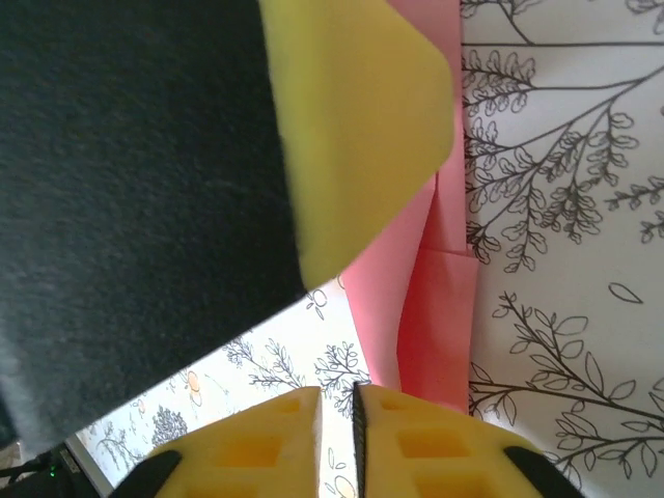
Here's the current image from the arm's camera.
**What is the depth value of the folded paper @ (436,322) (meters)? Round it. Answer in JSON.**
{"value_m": 0.10}

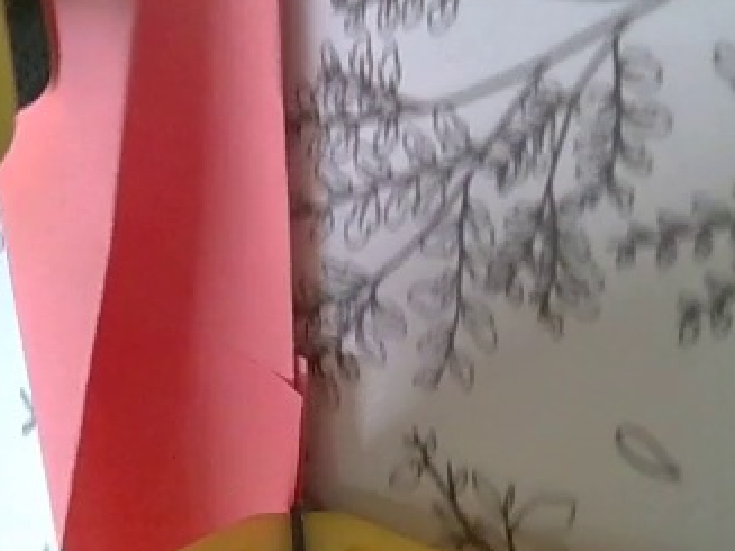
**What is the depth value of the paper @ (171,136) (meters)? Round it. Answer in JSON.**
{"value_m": 0.10}

